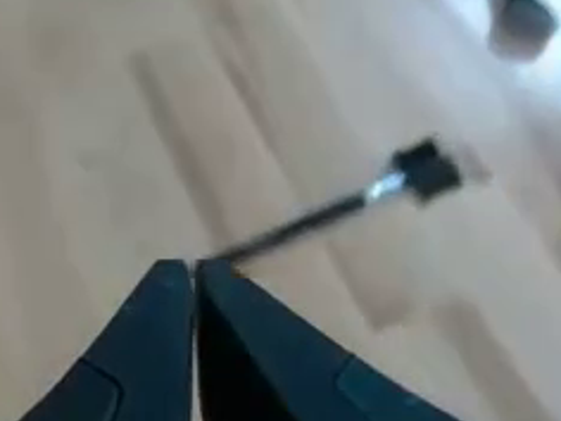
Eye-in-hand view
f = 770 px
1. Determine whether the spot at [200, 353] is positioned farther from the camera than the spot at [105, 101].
Nope
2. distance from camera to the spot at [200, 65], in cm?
It's roughly 35.6 cm from the lens.
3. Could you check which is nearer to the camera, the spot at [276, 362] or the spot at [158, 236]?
I'd say the spot at [276, 362].
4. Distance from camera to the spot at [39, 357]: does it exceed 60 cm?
Nope
